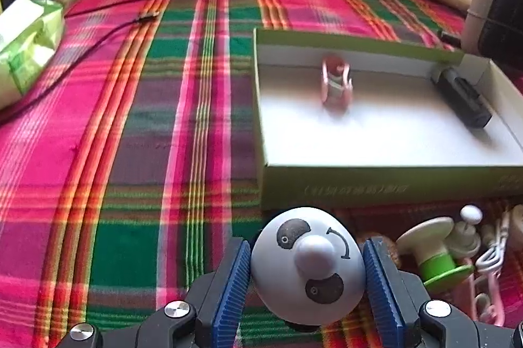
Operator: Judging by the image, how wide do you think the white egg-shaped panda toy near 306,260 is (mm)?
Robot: 39 mm
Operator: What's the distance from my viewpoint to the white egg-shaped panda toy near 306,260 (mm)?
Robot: 104 mm
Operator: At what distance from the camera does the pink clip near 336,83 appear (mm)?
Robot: 246 mm
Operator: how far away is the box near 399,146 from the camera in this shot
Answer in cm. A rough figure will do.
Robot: 23 cm
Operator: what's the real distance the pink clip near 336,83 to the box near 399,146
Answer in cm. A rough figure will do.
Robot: 7 cm
